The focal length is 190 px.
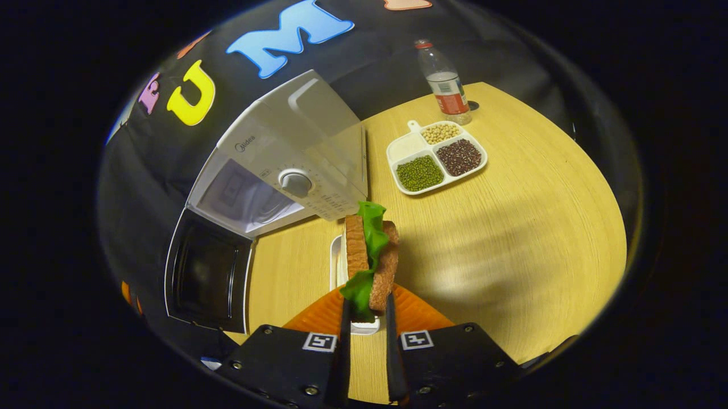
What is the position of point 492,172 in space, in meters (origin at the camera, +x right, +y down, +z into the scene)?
(0.189, -0.060, 0.217)

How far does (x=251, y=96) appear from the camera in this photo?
40.4 cm

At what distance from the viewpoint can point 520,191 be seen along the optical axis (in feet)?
0.591

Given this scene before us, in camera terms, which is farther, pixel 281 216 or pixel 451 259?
pixel 281 216

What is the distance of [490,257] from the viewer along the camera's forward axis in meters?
0.171

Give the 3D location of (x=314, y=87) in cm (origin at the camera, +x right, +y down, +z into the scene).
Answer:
(-9.6, -26.1, 26.3)

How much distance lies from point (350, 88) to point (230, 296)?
2.547ft

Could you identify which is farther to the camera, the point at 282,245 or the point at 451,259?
the point at 282,245

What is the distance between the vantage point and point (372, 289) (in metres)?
0.114

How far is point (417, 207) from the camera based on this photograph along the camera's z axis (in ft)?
0.855

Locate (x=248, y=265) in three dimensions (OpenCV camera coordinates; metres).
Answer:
(-0.339, 0.188, 0.428)

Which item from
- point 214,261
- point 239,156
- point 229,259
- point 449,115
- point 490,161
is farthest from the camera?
point 229,259

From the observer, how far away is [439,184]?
0.243 metres

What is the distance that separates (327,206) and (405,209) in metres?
0.120

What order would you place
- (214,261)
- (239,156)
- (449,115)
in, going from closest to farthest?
(239,156) → (449,115) → (214,261)

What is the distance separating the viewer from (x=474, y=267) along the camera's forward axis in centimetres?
17.7

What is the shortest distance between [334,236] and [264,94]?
56.4 cm

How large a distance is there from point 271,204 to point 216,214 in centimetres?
16.7

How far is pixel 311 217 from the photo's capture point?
0.387 m

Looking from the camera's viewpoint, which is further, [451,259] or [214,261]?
[214,261]

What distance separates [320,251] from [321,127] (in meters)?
0.242

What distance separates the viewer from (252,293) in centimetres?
38.3

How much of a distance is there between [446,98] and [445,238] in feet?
0.886
